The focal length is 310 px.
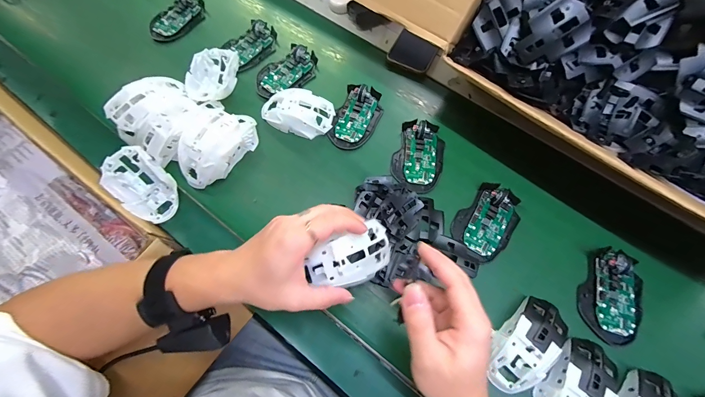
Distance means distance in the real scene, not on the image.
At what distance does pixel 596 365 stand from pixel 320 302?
31.9 centimetres

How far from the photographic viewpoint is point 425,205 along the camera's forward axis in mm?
420

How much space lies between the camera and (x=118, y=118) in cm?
44.3

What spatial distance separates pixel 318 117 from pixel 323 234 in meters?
0.24

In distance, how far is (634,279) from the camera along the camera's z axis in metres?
0.39

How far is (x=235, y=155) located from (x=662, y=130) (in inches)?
20.93

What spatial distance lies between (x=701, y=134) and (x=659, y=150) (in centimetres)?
3.5

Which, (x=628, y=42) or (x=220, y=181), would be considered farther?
(x=220, y=181)

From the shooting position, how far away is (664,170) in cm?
31.7

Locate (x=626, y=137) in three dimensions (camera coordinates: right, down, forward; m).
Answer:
(0.312, -0.070, 0.349)

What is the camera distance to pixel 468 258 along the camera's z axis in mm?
395

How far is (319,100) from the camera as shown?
47.7 cm

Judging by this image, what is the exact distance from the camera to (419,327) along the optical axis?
10.23 inches

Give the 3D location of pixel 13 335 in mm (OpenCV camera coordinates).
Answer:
(-284, 114, 258)

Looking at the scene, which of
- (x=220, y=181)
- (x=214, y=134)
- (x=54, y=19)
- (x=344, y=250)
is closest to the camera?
(x=344, y=250)

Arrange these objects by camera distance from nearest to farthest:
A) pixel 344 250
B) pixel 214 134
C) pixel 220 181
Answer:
pixel 344 250, pixel 214 134, pixel 220 181

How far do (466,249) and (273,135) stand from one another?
327mm

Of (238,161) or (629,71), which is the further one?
(238,161)

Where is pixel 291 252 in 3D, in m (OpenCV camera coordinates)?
(-0.056, 0.049, 0.279)

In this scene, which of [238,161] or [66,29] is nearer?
[238,161]

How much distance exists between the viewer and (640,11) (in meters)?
0.30

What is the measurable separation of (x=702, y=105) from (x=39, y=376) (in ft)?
2.19

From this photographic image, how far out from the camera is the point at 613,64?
0.34 m
